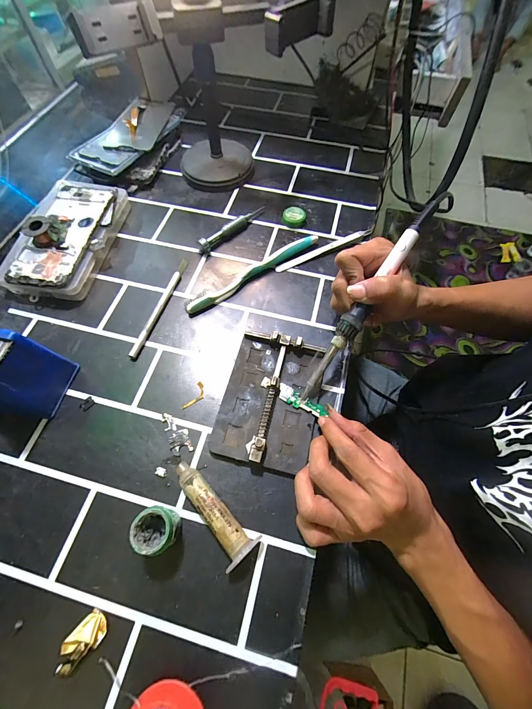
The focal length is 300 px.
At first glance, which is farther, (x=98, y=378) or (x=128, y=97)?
(x=128, y=97)

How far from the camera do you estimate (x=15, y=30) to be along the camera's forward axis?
104.2cm

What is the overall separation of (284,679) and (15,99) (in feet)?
5.926

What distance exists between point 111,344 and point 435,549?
35.8cm

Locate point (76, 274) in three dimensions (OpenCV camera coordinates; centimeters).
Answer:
(-21.0, -8.8, 32.7)

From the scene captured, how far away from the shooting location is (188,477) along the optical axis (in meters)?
0.244

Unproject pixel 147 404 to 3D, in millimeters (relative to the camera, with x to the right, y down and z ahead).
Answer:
(-116, 49, 288)

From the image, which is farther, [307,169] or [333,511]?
[307,169]

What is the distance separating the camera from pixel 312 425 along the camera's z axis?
0.897ft

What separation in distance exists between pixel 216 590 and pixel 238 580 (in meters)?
0.017

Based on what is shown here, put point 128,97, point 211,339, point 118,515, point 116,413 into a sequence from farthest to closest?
point 128,97, point 211,339, point 116,413, point 118,515

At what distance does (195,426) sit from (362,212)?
0.362 metres

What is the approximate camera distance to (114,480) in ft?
0.842

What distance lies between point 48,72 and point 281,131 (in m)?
1.367

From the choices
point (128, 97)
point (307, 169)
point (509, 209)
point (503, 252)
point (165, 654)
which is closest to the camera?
point (165, 654)

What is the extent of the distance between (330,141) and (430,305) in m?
0.349

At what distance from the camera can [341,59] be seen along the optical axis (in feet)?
1.622

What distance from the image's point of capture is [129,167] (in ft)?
1.364

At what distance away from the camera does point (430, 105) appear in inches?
28.17

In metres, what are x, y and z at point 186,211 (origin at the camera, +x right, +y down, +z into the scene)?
(-0.111, -0.199, 0.411)

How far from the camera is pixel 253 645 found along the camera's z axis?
209 millimetres

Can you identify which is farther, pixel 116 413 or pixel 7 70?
pixel 7 70

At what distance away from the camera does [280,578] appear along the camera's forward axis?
22.6 cm
